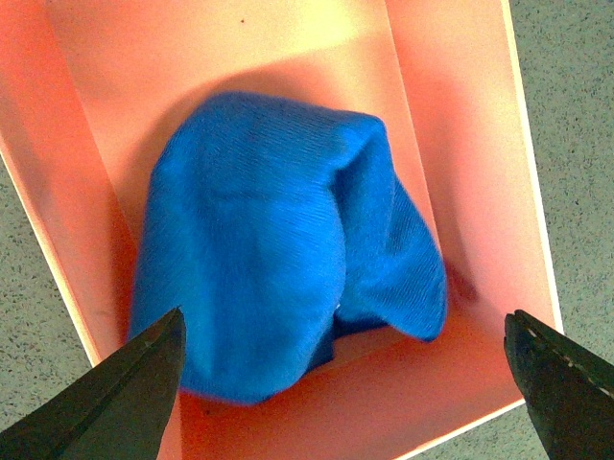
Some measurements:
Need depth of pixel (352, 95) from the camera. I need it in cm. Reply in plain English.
I'd estimate 27.4 centimetres.

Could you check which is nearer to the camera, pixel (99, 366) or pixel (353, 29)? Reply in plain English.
Pixel (99, 366) is the nearer one.

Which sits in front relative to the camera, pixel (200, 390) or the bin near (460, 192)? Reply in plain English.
Pixel (200, 390) sits closer.

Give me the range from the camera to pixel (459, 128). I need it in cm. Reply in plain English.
It's about 23.1 centimetres away.

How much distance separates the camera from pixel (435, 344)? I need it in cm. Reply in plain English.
25.9 centimetres from the camera.

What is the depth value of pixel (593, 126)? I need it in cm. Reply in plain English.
Depth: 31.5 centimetres.

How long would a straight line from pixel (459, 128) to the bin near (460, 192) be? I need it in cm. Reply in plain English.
I'd say 4.2 centimetres.

